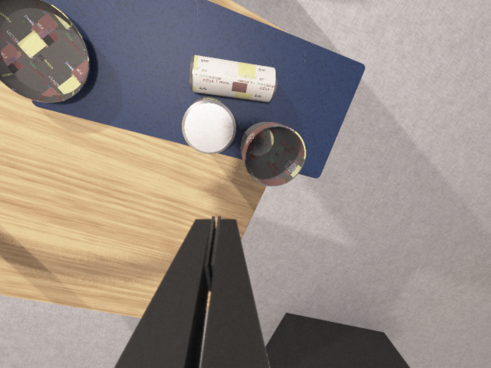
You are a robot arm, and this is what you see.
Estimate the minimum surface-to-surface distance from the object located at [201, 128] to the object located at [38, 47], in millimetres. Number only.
149

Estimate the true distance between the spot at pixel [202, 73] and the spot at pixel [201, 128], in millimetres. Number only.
90

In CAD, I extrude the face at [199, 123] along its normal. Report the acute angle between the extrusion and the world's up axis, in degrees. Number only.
0

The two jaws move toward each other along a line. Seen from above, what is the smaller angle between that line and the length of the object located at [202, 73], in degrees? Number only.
7

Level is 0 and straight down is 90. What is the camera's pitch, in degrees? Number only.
67

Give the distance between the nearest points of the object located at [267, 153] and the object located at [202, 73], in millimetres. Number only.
33

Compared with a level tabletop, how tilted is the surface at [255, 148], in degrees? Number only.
0

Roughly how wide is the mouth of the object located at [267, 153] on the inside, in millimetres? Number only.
87

